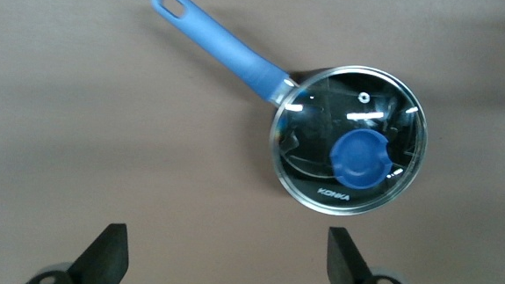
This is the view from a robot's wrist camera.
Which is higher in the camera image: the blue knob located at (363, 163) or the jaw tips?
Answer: the blue knob located at (363, 163)
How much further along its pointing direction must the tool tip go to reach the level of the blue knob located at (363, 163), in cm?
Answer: 17.6
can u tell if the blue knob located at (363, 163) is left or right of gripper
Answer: right
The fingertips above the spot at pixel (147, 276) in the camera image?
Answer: yes
